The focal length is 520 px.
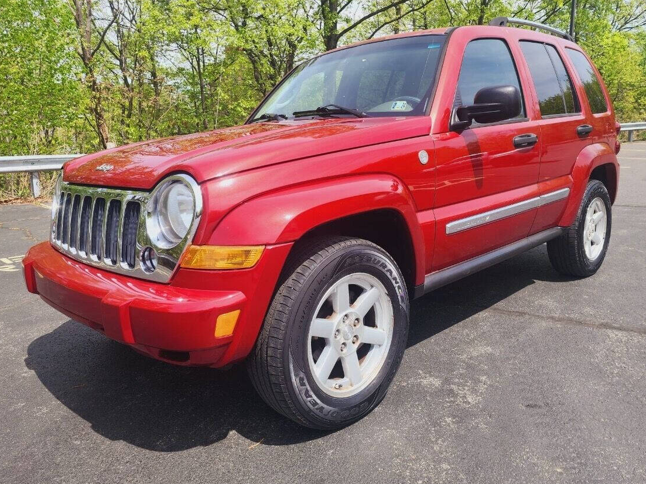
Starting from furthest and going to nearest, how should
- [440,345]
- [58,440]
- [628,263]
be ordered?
[628,263], [440,345], [58,440]

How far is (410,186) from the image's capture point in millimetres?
2542

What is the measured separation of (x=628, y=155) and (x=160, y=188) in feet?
53.7

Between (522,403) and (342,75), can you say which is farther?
(342,75)

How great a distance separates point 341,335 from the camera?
2301mm

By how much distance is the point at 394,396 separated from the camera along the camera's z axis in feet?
8.40

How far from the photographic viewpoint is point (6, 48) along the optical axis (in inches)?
419

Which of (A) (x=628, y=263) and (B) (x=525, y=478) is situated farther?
(A) (x=628, y=263)

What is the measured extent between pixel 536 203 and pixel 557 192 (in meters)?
0.35

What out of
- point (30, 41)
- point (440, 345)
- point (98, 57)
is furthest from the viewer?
point (98, 57)

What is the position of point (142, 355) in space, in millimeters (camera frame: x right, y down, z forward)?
(-1075, 677, 3138)

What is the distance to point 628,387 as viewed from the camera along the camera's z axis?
8.32 feet

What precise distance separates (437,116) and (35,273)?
7.16ft

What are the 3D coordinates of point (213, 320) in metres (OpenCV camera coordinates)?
(-0.40, 0.28, 1.89)

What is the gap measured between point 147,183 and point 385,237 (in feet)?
4.04

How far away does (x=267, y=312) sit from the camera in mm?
2076

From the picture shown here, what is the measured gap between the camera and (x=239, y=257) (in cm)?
195

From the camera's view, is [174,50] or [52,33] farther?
[174,50]

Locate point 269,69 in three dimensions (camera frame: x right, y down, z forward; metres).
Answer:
(-2.12, -6.83, 20.34)

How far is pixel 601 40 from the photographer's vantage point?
26537 mm

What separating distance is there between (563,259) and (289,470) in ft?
9.88

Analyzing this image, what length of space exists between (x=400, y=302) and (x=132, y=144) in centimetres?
177

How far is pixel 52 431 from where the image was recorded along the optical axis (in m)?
2.38
